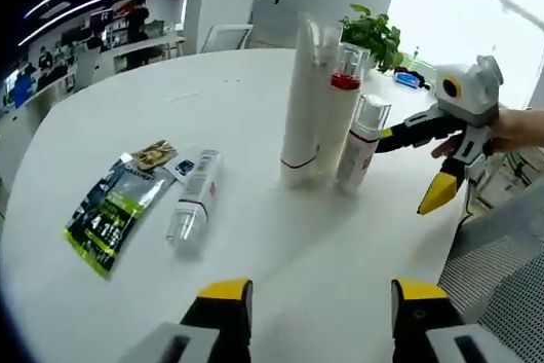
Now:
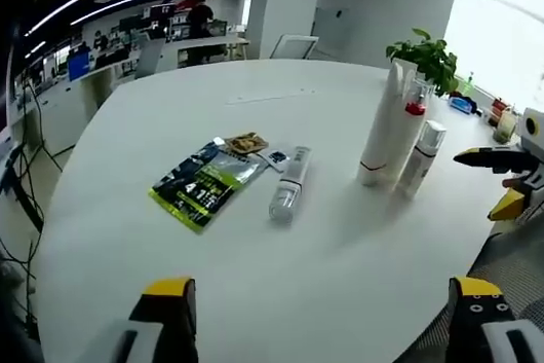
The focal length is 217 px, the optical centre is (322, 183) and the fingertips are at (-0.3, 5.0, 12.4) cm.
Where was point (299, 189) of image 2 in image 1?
[200, 209]
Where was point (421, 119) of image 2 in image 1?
[355, 95]
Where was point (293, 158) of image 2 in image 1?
[196, 168]
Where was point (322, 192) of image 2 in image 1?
[240, 205]
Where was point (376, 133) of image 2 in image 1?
[294, 118]
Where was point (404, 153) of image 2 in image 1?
[337, 141]
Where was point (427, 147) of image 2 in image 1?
[366, 130]
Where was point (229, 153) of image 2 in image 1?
[134, 171]
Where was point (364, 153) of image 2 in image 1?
[284, 148]
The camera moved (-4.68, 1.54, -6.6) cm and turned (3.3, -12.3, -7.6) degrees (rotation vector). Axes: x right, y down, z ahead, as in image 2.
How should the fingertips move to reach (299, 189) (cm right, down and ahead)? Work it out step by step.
Match in image 1: (200, 209)
Lens distortion: too large to triangulate
Estimated depth: about 26.2 cm
Right of the camera = (x - centre x) * depth / focal length = (299 - 322) * 26.2 / 217 = -2.8 cm
Down from the camera = (y - centre y) * depth / focal length = (189 - 183) * 26.2 / 217 = 0.7 cm
From the fingertips = (right, down, depth) - fingertips = (-2.8, 0.7, 26.2) - (-0.3, 5.0, 12.4) = (-2.5, -4.3, 13.8) cm
Between the fingers? no
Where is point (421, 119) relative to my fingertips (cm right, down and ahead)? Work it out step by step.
Match in image 1: (355, 95)
Lens distortion: too large to triangulate
Estimated depth: about 28.4 cm
Right of the camera: about 14.4 cm
Down from the camera: about -9.2 cm
From the fingertips = (right, down, depth) - fingertips = (14.4, -9.2, 28.4) - (-0.3, 5.0, 12.4) = (14.7, -14.2, 16.0) cm
Between the fingers? no
